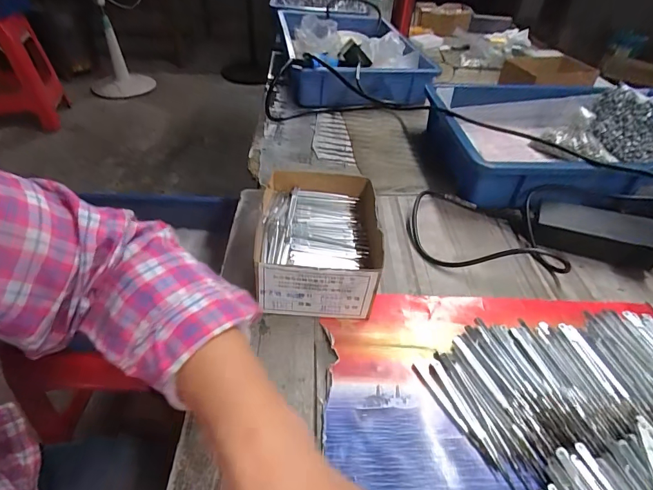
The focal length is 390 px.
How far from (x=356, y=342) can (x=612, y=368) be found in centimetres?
21.9

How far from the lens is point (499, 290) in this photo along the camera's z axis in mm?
446

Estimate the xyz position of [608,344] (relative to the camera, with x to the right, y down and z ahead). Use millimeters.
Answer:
(251, 89, 351)

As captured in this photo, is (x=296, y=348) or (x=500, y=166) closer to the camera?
(x=296, y=348)

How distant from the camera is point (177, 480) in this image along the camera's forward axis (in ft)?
0.902

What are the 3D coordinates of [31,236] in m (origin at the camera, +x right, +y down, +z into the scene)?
(-0.176, -0.005, 0.228)

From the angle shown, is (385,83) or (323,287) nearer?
(323,287)

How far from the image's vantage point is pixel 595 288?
0.439 m

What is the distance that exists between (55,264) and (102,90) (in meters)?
2.083

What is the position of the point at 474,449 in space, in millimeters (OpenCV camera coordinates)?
(115, 159, 305)

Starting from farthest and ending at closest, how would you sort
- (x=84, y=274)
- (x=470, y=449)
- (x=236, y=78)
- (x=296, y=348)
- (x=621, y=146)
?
(x=236, y=78)
(x=621, y=146)
(x=296, y=348)
(x=470, y=449)
(x=84, y=274)

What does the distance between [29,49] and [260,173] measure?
1.733 metres

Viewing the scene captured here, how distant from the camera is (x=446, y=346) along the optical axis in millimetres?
371

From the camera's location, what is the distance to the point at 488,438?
1.008 ft

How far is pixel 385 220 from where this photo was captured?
1.670ft

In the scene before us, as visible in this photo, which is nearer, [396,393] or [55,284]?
[55,284]

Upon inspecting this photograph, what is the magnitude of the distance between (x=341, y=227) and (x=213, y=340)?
0.242 meters

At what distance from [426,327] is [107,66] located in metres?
2.314

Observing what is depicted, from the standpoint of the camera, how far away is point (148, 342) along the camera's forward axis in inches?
9.33

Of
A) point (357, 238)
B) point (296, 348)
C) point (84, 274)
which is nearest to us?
point (84, 274)

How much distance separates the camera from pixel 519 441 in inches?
11.99

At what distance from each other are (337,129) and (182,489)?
0.575m

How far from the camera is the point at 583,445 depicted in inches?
11.52
